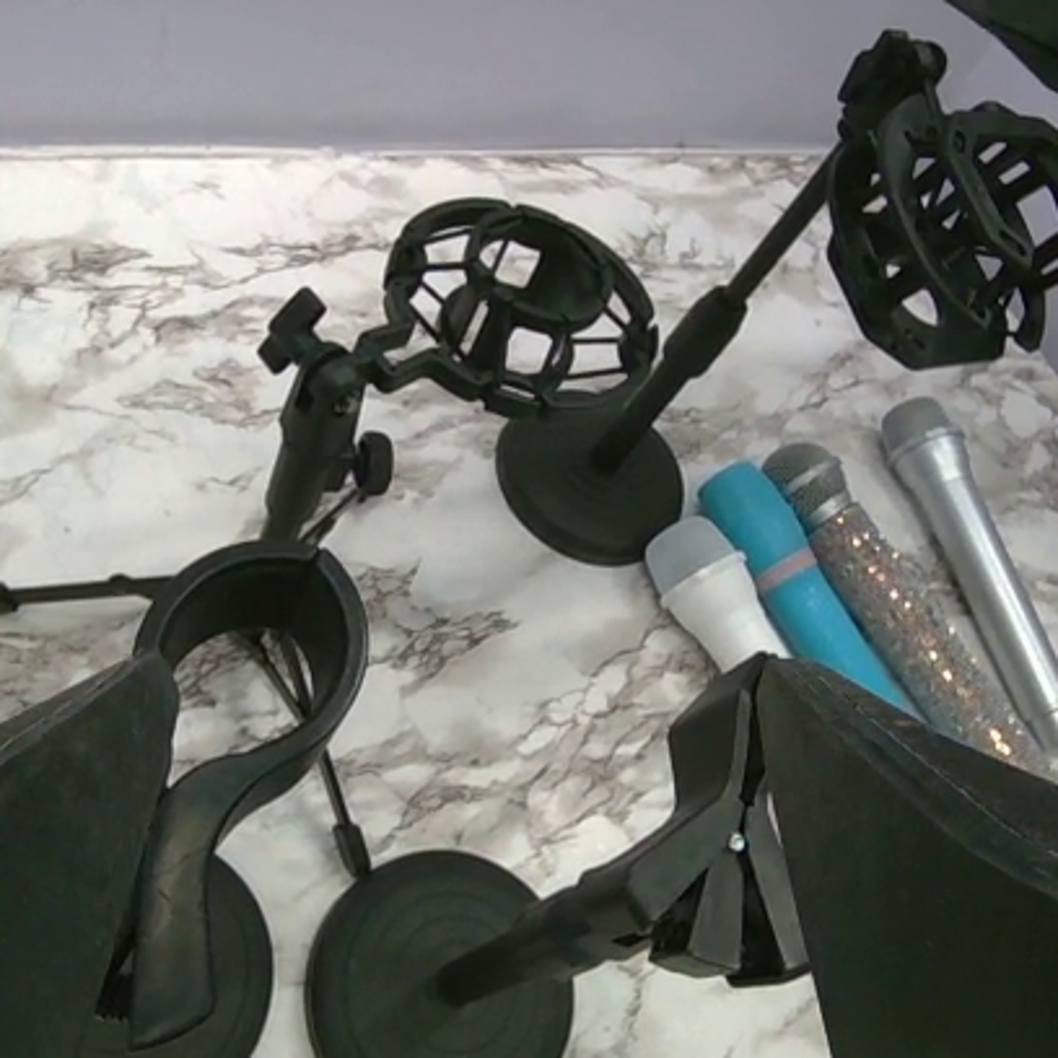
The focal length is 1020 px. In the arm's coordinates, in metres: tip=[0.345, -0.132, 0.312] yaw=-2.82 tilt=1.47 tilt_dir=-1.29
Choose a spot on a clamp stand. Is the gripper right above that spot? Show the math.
Clamp stand: at (442, 968)
Where the gripper would land: (221, 1013)
Error right in the picture ≈ 0.082 m
Error up in the picture ≈ 0.020 m
Picture right, in the arm's axes = (cos(yaw), sin(yaw)) = (cos(-2.82), sin(-2.82)) = (-0.949, -0.316)
Picture up, in the arm's axes = (-sin(yaw), cos(yaw)) = (0.316, -0.949)
Move = error right × picture right + error up × picture up = 0.082 × (-0.949, -0.316) + 0.020 × (0.316, -0.949) = (-0.071, -0.045) m
New position = tip + move = (0.345, -0.132) + (-0.071, -0.045) = (0.274, -0.177) m
Length of the move = √((-0.071)² + (-0.045)²) = 0.084 m
Lined up (within 0.02 m)? 0.084 ≥ 0.02, so no
